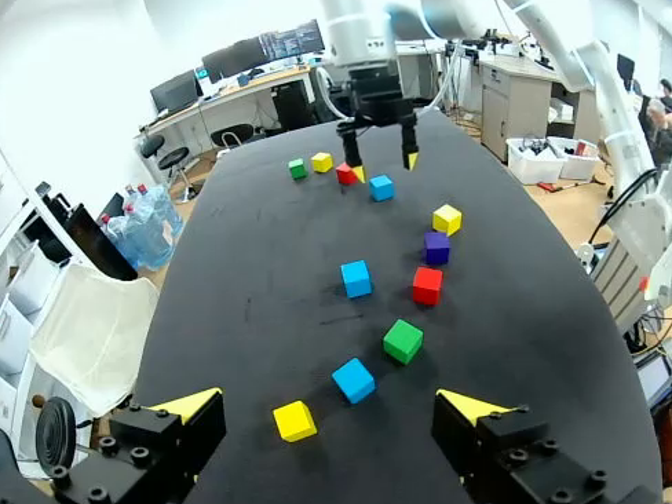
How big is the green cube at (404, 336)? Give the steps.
Real span ~ 3.7 cm
Opposite edges: (393, 355), (412, 325)
Span in the image = sqrt((412 - 393)**2 + (355 - 325)**2) = 36 px
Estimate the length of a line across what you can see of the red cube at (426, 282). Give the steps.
Real span ~ 4.0 cm
Opposite edges: (424, 303), (429, 269)
Span in the image = sqrt((429 - 424)**2 + (303 - 269)**2) = 34 px
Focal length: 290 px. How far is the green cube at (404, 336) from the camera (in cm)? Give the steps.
Distance from the camera = focal length * real span / span in the image = 290 * 3.7 / 36 = 29.8 cm
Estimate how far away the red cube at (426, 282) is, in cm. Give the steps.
Distance from the camera = focal length * real span / span in the image = 290 * 4.0 / 34 = 34.1 cm
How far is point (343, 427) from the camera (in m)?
0.266
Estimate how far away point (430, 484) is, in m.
0.212
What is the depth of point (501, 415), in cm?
7.1
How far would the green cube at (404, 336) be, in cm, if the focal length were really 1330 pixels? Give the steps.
Distance from the camera = focal length * real span / span in the image = 1330 * 3.7 / 36 = 136.7 cm
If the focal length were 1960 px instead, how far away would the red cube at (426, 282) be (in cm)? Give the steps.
Distance from the camera = focal length * real span / span in the image = 1960 * 4.0 / 34 = 230.6 cm
